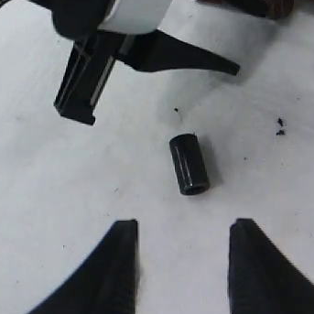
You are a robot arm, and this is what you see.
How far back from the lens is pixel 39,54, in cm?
37.1cm
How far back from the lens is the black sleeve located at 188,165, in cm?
26.5cm
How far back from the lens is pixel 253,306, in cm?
9.0cm
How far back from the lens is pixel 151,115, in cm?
30.1cm
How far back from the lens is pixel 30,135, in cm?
34.9cm
